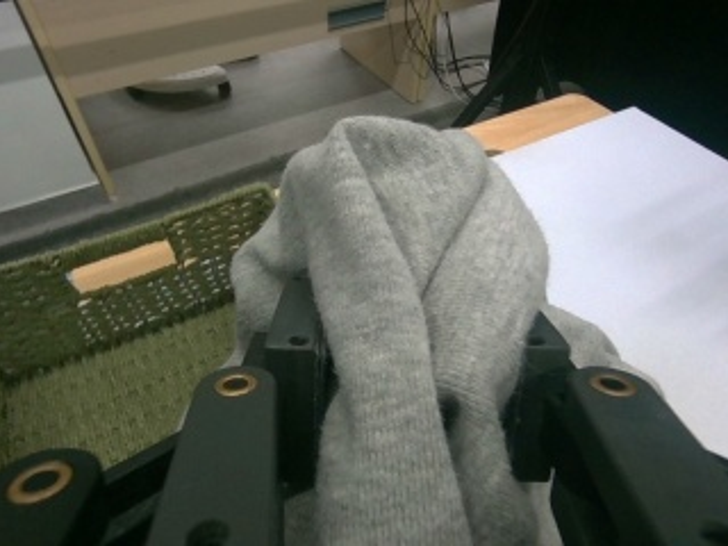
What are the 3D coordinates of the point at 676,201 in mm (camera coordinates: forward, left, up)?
(610, -384, 88)

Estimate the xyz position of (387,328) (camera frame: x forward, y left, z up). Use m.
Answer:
(0.077, -0.004, -0.009)

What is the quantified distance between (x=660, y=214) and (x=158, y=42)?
1357 mm

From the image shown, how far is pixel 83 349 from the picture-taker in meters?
0.434

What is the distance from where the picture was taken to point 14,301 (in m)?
0.369

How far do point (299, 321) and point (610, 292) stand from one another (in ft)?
1.641

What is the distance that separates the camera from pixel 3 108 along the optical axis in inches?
50.46

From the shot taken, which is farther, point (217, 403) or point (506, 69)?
point (506, 69)

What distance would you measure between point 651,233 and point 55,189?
159.2cm

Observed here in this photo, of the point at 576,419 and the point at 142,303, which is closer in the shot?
the point at 576,419

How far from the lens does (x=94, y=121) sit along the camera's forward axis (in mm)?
1882

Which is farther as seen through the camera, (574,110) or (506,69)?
(506,69)

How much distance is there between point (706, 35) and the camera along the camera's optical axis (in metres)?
1.276

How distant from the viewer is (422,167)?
9.5 centimetres

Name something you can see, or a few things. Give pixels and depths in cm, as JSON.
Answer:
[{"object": "sweater", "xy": [408, 296], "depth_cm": 7.9}, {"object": "basket", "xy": [44, 342], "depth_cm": 40.7}]

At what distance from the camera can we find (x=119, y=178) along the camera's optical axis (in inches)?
65.15

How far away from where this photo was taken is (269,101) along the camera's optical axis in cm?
200.0

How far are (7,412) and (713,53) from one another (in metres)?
1.630
